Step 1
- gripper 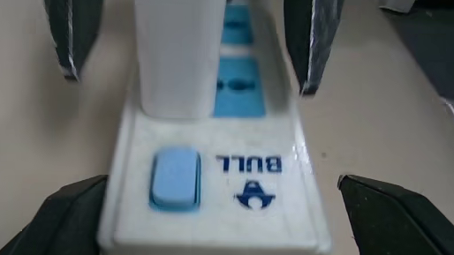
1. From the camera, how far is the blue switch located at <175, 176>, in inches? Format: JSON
{"answer_in": 3.5}
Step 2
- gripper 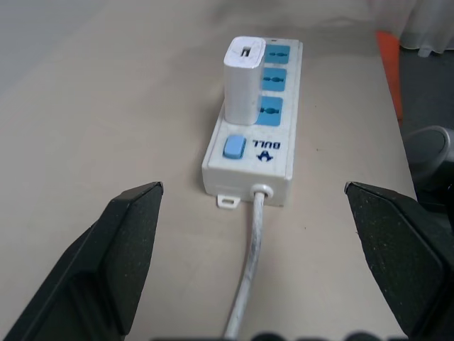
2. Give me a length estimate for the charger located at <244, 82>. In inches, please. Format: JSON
{"answer_in": 2.2}
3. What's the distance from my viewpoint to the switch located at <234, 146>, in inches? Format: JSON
{"answer_in": 6.9}
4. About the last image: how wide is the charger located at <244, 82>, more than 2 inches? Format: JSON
{"answer": false}
